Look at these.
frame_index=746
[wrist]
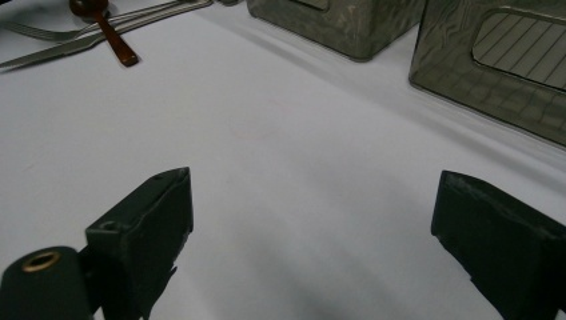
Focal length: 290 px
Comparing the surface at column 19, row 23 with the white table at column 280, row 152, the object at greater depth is the surface at column 19, row 23.
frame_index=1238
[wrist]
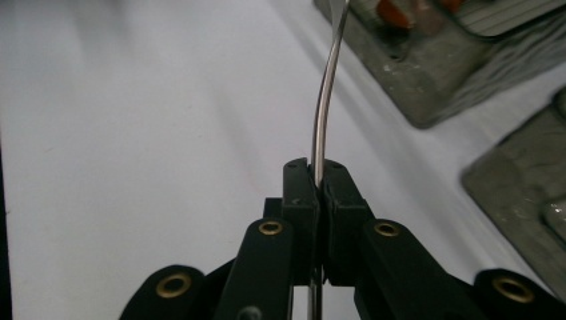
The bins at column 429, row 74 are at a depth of 0.15 metres.
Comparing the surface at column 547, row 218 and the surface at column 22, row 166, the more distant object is the surface at column 22, row 166.
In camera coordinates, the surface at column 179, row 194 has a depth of 0.18 metres.
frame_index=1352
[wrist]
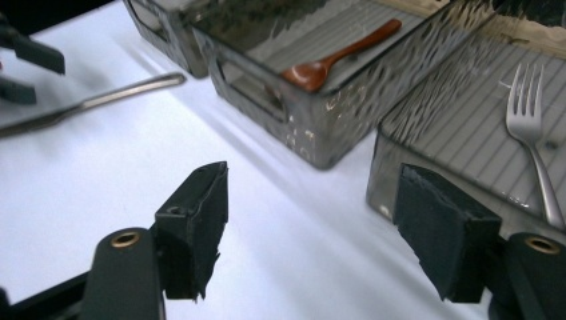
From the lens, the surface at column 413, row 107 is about 0.18 metres away.
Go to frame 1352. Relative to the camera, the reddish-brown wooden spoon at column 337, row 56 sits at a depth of 0.28 metres.
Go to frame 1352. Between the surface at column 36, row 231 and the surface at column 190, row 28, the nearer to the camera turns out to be the surface at column 36, row 231.
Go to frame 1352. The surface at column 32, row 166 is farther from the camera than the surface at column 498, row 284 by 0.21 metres.
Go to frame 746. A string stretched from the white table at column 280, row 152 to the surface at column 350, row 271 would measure 0.08 metres.
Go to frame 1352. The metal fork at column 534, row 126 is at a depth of 0.22 metres.
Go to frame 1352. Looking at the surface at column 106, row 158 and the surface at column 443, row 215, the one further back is the surface at column 106, row 158.
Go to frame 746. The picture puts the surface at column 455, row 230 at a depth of 0.08 metres.
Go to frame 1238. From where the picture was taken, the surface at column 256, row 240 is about 0.07 metres away.
